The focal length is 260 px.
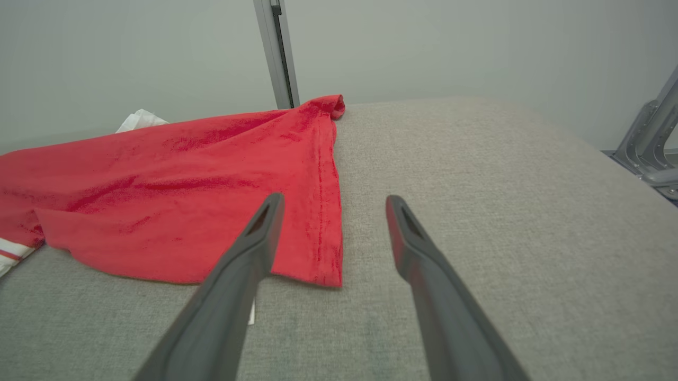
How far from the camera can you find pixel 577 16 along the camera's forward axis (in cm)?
54.2

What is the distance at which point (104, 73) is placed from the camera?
0.648 meters

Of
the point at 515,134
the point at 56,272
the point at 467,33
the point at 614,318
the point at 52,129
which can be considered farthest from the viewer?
the point at 52,129

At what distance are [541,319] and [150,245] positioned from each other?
0.265m

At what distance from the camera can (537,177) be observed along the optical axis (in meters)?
0.237

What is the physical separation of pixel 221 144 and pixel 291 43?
441 millimetres

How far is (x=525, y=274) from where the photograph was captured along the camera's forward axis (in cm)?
16.5

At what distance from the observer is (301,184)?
0.232 metres

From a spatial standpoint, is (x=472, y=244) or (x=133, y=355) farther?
(x=472, y=244)

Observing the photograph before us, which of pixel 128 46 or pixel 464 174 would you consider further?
pixel 128 46

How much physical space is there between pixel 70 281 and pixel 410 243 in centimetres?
24.5

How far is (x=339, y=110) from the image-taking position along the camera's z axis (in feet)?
1.169

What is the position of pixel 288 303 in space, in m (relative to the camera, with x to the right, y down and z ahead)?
(-0.031, 0.072, 0.160)

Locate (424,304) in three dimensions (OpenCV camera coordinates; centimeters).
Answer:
(2.4, 3.3, 7.2)

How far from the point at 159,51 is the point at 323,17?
1.344ft

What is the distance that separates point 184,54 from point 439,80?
0.638m

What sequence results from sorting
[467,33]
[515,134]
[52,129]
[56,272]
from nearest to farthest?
[56,272] → [515,134] → [467,33] → [52,129]

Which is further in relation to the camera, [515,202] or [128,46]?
[128,46]

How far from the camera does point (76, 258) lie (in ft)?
0.589

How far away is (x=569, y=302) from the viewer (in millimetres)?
150

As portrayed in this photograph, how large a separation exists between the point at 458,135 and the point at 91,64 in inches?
34.68

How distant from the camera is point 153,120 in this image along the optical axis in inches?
12.96

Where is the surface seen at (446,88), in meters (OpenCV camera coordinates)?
(0.280, -0.260, 0.667)
